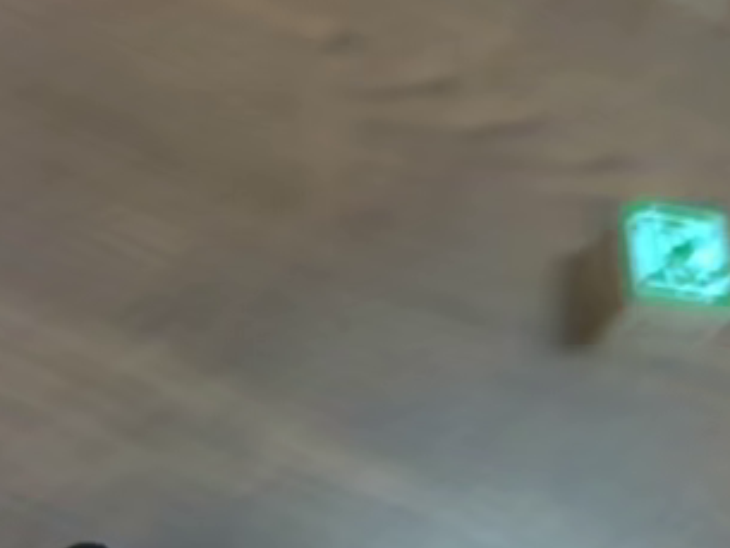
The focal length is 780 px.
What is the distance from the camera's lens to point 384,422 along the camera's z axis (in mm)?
183

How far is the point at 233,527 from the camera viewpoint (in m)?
0.167

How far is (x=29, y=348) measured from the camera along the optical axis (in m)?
0.183

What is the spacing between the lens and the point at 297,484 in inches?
6.83

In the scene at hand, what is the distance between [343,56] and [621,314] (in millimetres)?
117

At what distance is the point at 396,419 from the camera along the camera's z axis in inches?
7.25

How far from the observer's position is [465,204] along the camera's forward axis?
219 mm

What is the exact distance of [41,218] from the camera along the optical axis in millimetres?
200

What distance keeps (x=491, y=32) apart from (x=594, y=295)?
0.101m

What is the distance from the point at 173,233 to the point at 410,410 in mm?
73

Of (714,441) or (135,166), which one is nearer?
(714,441)

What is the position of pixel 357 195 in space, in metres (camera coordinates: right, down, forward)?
(-0.001, -0.021, 0.216)

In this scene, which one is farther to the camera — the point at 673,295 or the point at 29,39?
the point at 29,39

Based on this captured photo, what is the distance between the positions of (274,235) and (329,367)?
1.52 inches

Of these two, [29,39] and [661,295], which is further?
[29,39]

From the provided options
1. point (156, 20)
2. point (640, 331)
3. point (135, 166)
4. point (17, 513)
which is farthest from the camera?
point (156, 20)

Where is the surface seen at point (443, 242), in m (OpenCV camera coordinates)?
(0.022, -0.008, 0.212)

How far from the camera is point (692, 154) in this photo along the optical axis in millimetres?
243

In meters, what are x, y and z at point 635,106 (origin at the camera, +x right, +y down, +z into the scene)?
(0.090, -0.056, 0.250)

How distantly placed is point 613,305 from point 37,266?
136 millimetres

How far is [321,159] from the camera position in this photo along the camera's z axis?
0.723ft

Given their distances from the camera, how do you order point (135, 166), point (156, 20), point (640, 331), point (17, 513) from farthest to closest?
point (156, 20) → point (135, 166) → point (640, 331) → point (17, 513)

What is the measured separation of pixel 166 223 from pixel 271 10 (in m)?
0.082
